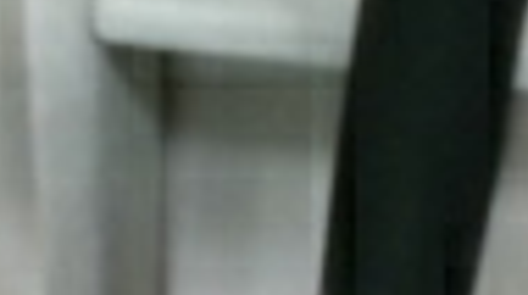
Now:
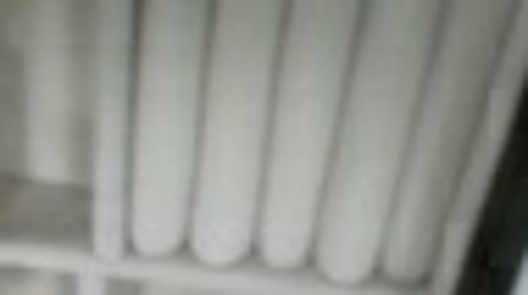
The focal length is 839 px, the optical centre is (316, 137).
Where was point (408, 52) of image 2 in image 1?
out of view
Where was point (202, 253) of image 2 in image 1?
out of view
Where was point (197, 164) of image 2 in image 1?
out of view
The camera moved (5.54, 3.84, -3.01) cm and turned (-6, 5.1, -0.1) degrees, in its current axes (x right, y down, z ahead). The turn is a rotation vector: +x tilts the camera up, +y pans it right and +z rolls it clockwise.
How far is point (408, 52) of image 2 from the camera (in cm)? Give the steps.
Same point in image 1: out of view, so can't triangulate
Depth by eye ≈ 11.6 cm
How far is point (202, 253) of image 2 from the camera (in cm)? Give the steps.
Same point in image 1: out of view, so can't triangulate
Depth by eye ≈ 13.6 cm
